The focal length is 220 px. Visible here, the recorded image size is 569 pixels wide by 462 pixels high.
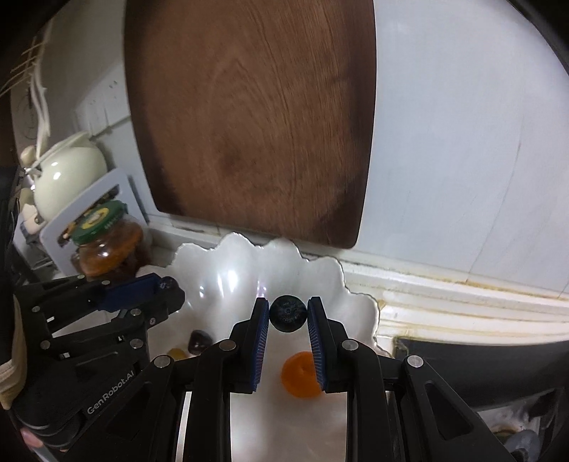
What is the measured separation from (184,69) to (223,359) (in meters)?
0.218

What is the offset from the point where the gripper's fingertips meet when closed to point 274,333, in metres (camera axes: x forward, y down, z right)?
(0.099, 0.062, -0.015)

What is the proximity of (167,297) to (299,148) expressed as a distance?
143 millimetres

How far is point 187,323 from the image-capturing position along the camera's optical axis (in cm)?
23.3

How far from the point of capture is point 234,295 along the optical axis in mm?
257

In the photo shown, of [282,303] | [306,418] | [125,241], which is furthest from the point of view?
[125,241]

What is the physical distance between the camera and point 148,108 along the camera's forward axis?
0.553 feet

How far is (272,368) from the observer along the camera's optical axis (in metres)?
0.196

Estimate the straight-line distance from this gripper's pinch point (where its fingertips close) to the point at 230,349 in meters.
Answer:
0.061

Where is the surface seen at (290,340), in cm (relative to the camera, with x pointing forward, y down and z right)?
(22.0, 10.3, 0.3)

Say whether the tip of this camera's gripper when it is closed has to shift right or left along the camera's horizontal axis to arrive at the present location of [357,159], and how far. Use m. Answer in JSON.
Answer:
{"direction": "right", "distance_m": 0.049}

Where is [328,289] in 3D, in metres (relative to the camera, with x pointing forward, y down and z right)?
(0.221, 0.047, 0.043)

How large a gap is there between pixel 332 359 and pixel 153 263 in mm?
285

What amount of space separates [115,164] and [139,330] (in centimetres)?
36.4

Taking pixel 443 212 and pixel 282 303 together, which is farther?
pixel 443 212

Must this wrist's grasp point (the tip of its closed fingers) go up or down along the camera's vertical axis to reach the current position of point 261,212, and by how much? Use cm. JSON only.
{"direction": "up", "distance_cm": 6.7}

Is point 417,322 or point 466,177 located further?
point 417,322

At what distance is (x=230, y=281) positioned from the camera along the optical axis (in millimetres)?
260

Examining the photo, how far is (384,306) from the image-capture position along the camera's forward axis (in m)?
0.248

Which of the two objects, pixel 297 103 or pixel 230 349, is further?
pixel 297 103

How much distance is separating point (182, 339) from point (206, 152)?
0.205 m

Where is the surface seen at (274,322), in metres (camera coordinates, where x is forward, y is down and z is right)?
(0.123, 0.046, -0.008)

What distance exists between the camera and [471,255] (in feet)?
0.596

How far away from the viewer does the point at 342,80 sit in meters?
0.110

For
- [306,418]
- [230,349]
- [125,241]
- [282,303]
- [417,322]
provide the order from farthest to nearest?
[417,322], [125,241], [306,418], [282,303], [230,349]

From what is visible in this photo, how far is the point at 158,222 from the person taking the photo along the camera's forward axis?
345mm

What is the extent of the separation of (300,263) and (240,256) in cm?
7.3
